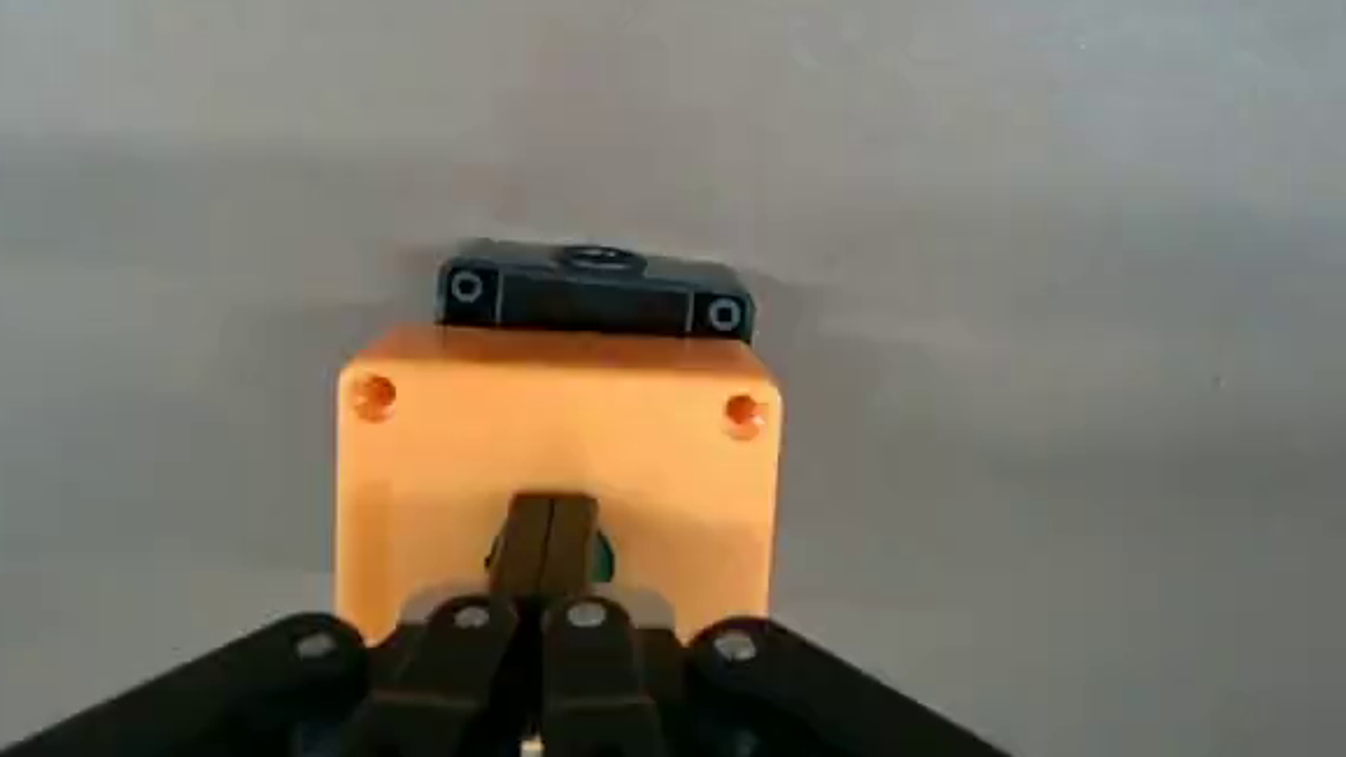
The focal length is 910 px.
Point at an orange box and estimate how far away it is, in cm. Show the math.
Pixel: (457, 418)
Edge pixels: (339, 481), (774, 489)
Size in pixels = √((774 - 339)² + (489 - 481)²) = 435 px
Actual size ≈ 7.8 cm
Depth = focal length × actual size / size in pixels = 910 × 7.8 / 435 = 16.3 cm
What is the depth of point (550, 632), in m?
0.107
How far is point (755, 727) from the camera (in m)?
0.097
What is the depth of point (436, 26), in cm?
22.0
